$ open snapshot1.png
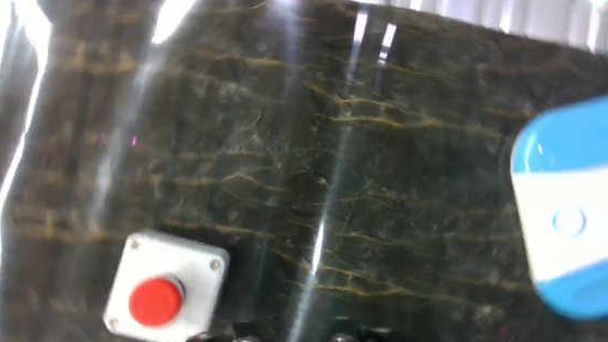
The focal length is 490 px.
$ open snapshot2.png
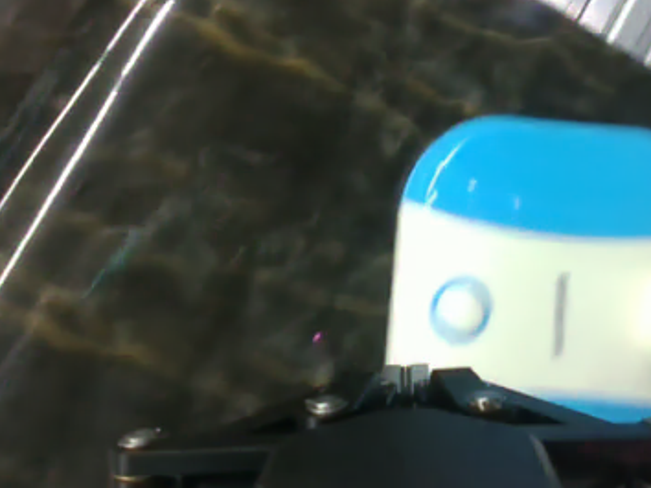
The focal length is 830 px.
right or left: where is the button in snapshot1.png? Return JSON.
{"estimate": "left"}
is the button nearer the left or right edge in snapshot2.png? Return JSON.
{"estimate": "right"}
